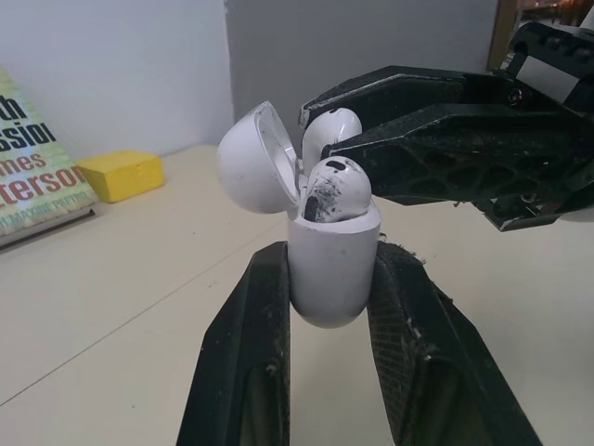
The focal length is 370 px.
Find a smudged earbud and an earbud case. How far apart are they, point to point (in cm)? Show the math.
Smudged earbud: at (336, 191), depth ≈ 7.3 cm
Earbud case: at (332, 270), depth ≈ 7.5 cm
Difference in the image plane ≈ 1.6 cm
Depth difference = 7.5 - 7.3 = 0.2 cm
Total distance = √(difference in the image plane² + depth difference²) = √(1.6² + 0.2²) = 1.6 cm
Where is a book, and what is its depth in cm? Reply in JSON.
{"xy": [37, 177], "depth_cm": 45.2}
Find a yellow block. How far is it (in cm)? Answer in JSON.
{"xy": [121, 173], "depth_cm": 52.8}
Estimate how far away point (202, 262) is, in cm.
37.2
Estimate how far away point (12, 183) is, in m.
0.430
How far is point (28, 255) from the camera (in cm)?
40.9
